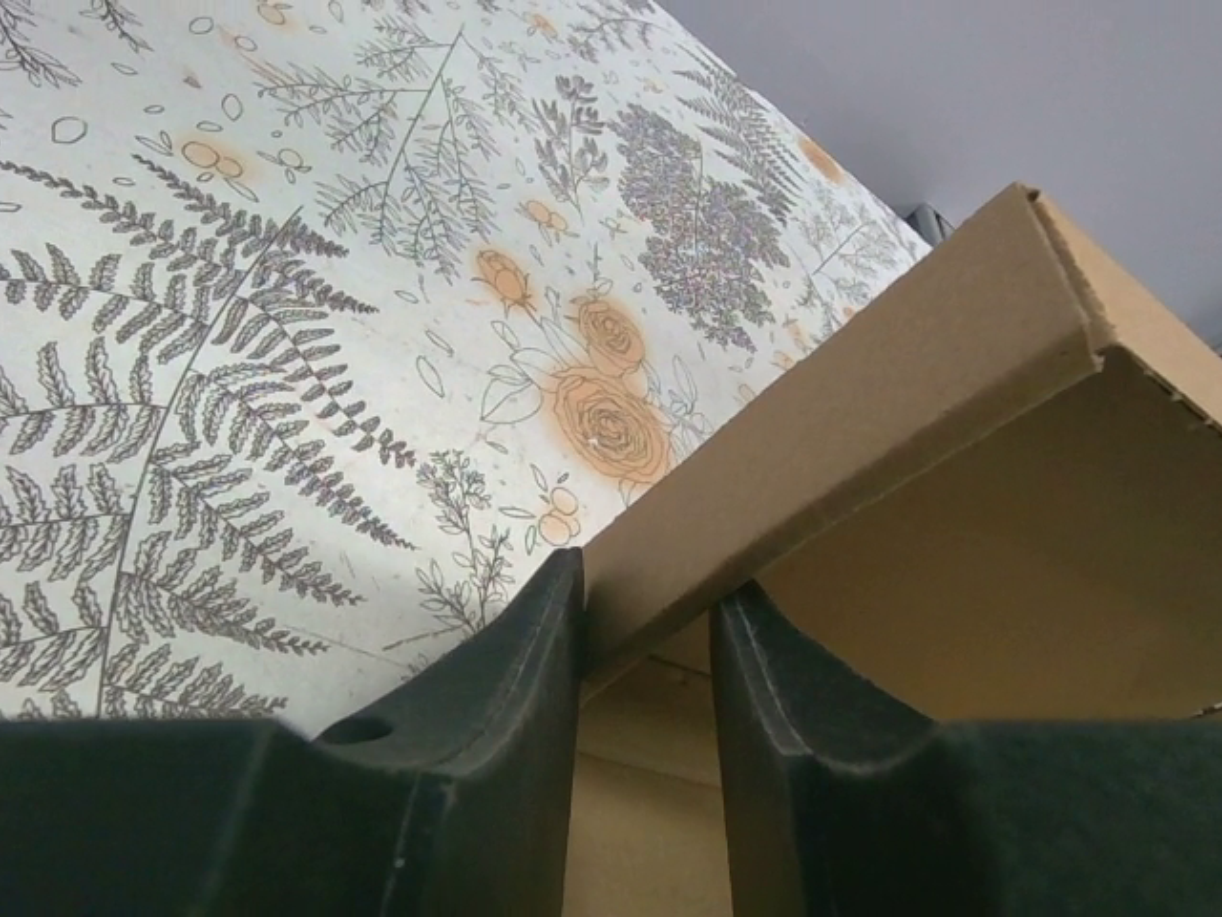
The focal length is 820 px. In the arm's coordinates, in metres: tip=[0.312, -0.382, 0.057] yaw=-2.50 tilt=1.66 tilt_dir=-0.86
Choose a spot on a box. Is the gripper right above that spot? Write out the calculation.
Box: at (1022, 505)
Going straight down, the gripper lands at: (652, 570)
Error right in the picture ≈ 0.044 m
Error up in the picture ≈ 0.003 m
Picture right, in the arm's axes = (cos(yaw), sin(yaw)) = (cos(-2.50), sin(-2.50)) = (-0.801, -0.598)
Picture up, in the arm's axes = (-sin(yaw), cos(yaw)) = (0.598, -0.801)
Move = error right × picture right + error up × picture up = 0.044 × (-0.801, -0.598) + 0.003 × (0.598, -0.801) = (-0.033, -0.029) m
New position = tip + move = (0.312, -0.382) + (-0.033, -0.029) = (0.279, -0.411) m
Length of the move = √((-0.033)² + (-0.029)²) = 0.044 m
Lined up (within 0.02 m)? 0.044 ≥ 0.02, so no
